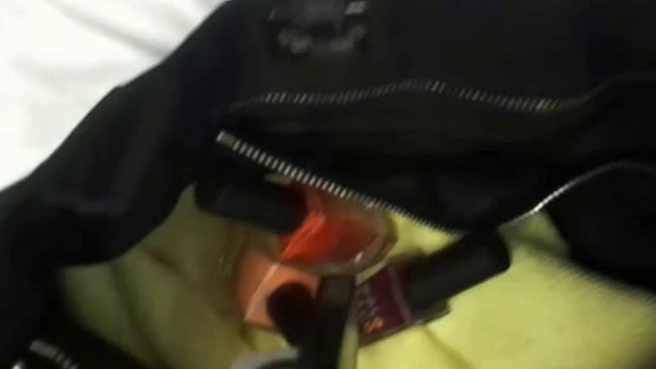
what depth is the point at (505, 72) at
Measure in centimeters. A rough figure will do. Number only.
22

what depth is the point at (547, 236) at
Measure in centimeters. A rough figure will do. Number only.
28

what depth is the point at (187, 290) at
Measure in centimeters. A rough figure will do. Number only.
31

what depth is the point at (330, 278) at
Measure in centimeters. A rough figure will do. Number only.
15

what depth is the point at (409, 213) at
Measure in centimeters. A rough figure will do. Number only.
25

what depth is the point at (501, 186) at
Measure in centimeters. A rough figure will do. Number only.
26

